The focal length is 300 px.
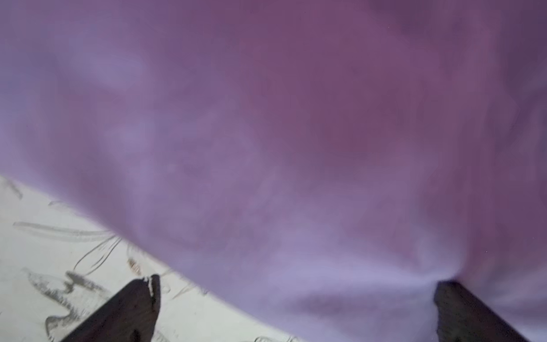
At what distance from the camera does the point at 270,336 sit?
0.182 m

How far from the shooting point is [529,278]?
9.1cm

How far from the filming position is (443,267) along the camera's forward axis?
9.7 centimetres

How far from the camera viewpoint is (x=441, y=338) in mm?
103

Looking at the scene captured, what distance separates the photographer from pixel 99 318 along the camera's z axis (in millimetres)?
81

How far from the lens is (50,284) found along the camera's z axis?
189mm

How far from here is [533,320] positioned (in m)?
0.097

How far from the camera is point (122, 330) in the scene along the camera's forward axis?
0.277 feet

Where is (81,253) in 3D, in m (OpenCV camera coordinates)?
(-0.097, 0.038, 0.168)

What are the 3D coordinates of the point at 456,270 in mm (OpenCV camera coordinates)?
(59, 29, 96)
